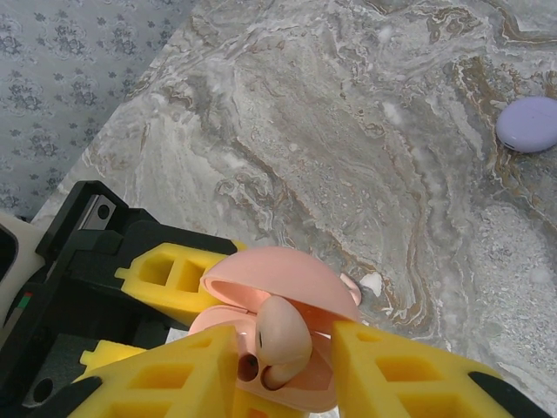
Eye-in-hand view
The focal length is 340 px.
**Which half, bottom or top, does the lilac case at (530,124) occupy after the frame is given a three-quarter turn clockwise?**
Top.

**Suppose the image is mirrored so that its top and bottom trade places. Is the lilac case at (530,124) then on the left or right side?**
Right.

